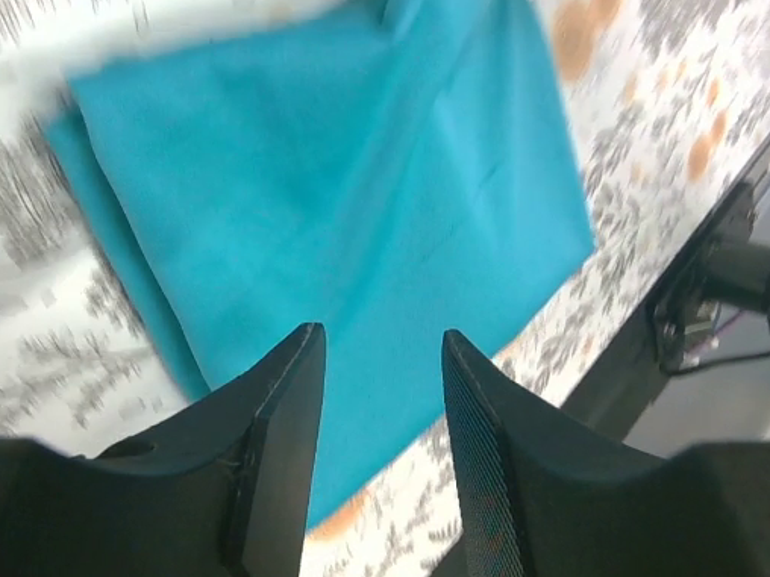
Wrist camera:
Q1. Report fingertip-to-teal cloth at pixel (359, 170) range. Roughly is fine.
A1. 95 mm

